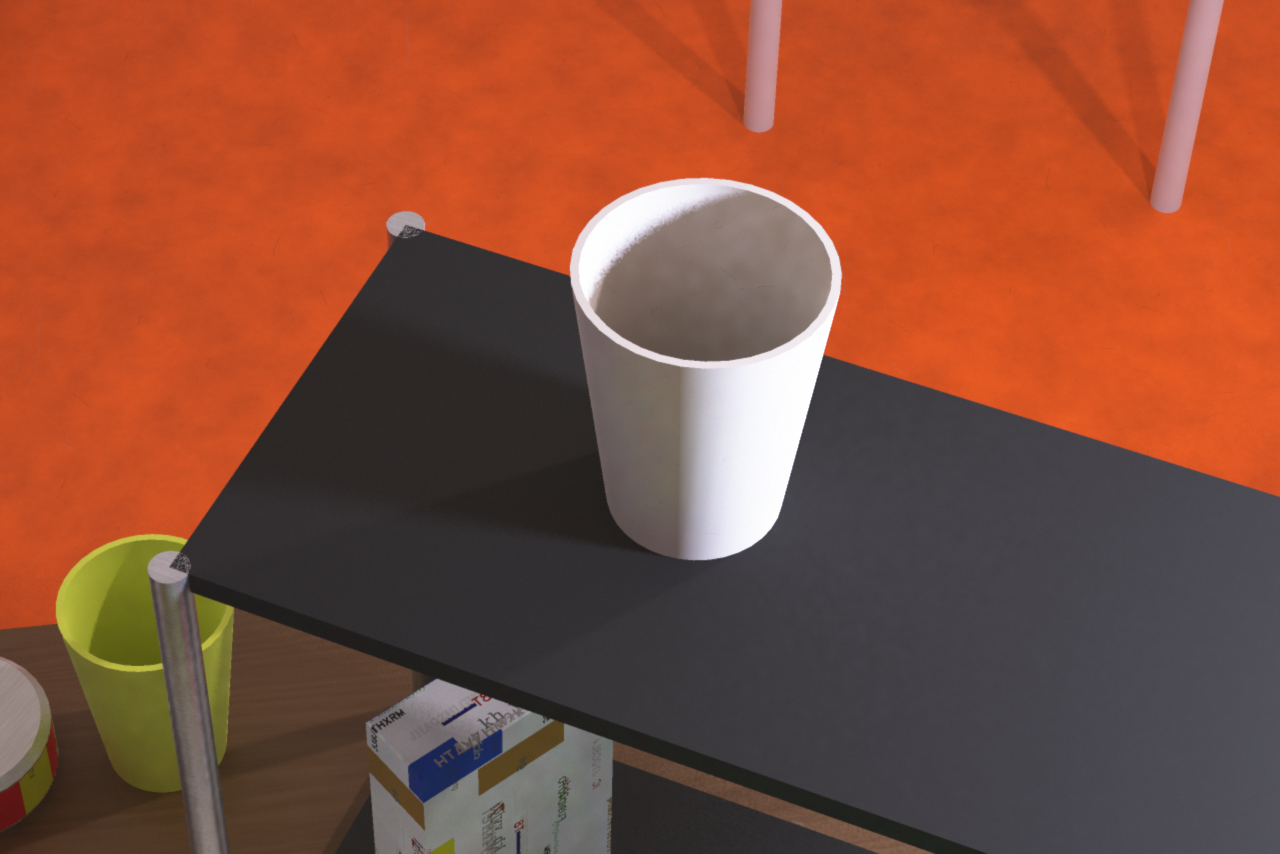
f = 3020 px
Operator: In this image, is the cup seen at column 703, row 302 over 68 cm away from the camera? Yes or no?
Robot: yes
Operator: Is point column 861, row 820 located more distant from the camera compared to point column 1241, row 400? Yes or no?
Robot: no
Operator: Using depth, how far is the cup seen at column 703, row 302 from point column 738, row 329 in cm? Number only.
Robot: 1.6
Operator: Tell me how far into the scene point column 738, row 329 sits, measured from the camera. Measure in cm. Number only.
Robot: 104.0
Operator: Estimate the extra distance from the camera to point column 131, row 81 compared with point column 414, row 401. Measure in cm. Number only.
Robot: 173.3
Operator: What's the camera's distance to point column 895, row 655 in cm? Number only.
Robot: 101.0
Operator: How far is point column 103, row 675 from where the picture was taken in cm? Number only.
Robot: 126.0
